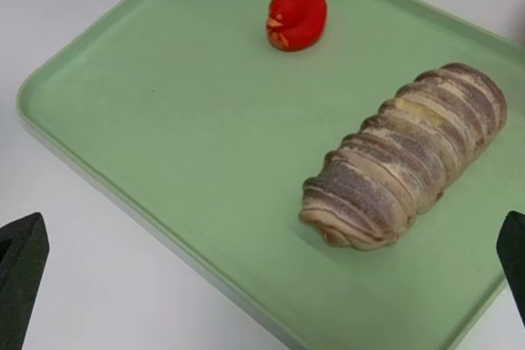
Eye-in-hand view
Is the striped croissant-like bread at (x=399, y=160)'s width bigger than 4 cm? Yes.
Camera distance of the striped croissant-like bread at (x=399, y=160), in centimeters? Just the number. 34.8
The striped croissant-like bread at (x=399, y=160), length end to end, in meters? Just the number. 0.148
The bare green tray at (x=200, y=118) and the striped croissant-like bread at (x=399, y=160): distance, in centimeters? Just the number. 16.1
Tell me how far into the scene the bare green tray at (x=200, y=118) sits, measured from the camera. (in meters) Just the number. 0.444
